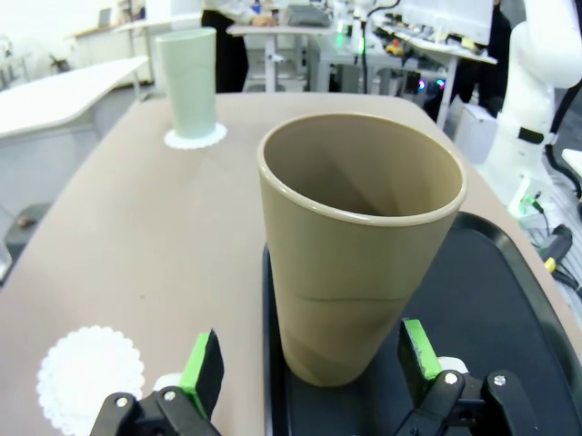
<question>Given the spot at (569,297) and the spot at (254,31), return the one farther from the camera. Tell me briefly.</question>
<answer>The spot at (254,31) is the more distant one.</answer>
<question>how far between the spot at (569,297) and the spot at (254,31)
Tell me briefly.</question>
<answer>I get 1.72 m.</answer>
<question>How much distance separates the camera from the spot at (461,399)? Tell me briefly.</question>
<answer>0.08 m from the camera.</answer>
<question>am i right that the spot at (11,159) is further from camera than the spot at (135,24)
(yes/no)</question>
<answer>No</answer>
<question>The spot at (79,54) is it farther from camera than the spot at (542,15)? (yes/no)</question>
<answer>Yes</answer>
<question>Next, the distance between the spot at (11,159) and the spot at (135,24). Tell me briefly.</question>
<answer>1.75 m or so.</answer>
